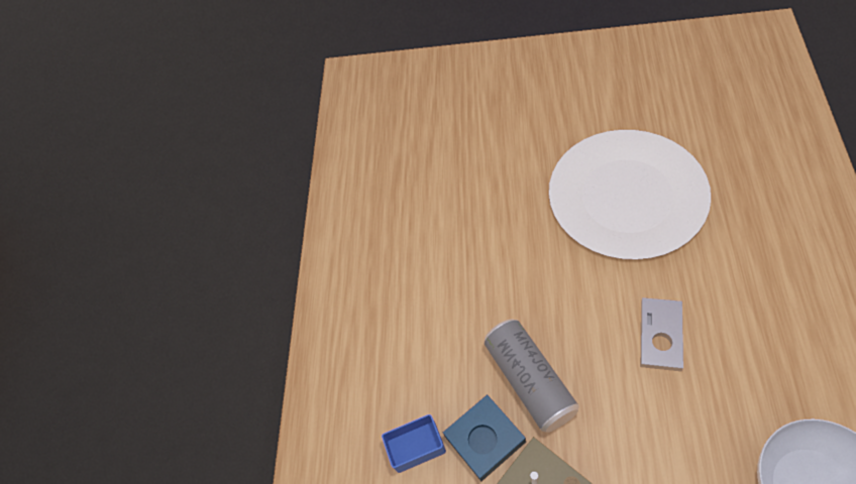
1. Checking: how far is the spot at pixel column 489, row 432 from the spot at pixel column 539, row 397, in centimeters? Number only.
7.7
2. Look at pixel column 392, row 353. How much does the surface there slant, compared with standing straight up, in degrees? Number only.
90
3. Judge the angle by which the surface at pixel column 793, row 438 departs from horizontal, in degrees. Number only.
47
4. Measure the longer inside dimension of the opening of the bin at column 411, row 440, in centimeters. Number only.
6.1
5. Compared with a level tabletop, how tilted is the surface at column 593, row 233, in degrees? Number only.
13
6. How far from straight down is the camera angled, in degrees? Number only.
31
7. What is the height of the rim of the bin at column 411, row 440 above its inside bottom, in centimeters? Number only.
3.0
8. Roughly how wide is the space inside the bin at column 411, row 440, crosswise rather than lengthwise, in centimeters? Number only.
4.0
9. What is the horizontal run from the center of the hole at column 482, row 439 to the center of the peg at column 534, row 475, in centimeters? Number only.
7.3
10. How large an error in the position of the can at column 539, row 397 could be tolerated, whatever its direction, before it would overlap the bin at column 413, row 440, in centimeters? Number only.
10.1
